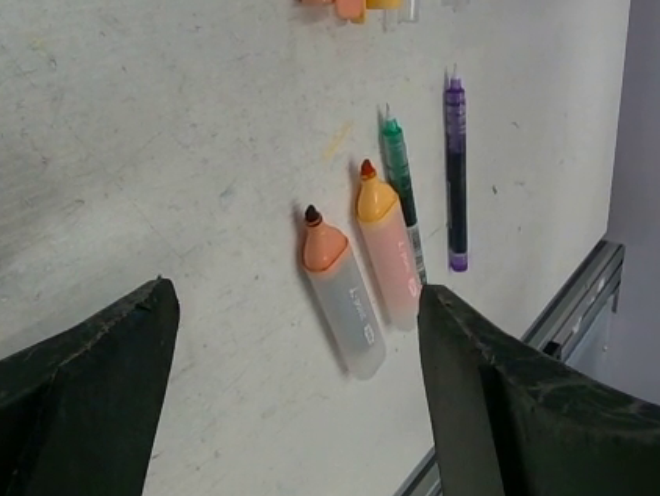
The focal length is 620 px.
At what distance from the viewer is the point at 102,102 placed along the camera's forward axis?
17.0 cm

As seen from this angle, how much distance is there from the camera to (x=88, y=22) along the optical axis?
0.161 meters

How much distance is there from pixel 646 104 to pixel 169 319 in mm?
601

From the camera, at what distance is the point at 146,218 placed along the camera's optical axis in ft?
0.627

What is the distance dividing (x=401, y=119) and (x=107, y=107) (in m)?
0.157

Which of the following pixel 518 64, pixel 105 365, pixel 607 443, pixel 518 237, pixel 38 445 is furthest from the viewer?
pixel 518 237

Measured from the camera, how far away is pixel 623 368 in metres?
0.766

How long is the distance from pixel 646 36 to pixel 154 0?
55.0 centimetres

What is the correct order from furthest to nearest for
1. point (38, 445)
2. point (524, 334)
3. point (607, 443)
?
point (524, 334) > point (38, 445) > point (607, 443)

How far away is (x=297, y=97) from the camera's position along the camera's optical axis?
0.233m

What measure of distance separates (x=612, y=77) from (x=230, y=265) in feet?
1.529

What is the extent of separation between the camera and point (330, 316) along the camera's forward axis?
0.274m

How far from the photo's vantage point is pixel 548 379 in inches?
3.45

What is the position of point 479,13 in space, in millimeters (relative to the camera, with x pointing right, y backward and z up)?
(81, -331, 128)

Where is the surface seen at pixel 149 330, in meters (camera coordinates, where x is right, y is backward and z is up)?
(-0.038, -0.129, -0.017)

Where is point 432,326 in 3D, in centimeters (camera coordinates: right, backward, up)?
(2.1, -13.0, -1.6)

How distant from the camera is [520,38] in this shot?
378mm

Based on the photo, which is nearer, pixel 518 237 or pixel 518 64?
pixel 518 64

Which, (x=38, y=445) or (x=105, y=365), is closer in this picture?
(x=38, y=445)

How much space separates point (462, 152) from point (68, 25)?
0.226 meters

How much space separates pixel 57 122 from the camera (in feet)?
0.528

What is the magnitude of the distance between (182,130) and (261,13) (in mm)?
52
